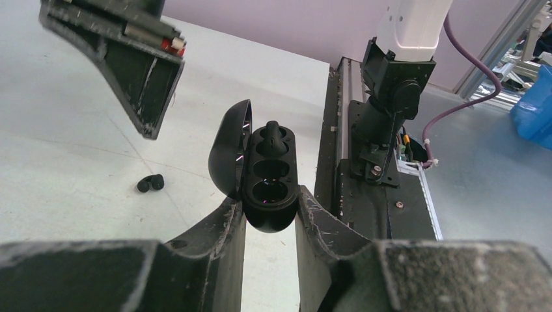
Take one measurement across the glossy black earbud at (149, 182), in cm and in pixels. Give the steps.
Physical size ≈ 2.7 cm
Edge pixels: (136, 185), (163, 181)
Size in the image = sqrt((163 - 136)^2 + (185 - 181)^2) = 27 px
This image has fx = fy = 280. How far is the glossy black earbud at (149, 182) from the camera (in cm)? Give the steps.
Depth = focal length * physical size / size in the image = 280 * 2.7 / 27 = 28.0 cm
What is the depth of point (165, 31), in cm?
22.7
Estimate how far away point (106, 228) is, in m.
0.260
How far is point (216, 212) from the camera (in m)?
0.104
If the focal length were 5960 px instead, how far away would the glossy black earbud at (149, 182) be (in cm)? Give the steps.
Depth = focal length * physical size / size in the image = 5960 * 2.7 / 27 = 596.0 cm
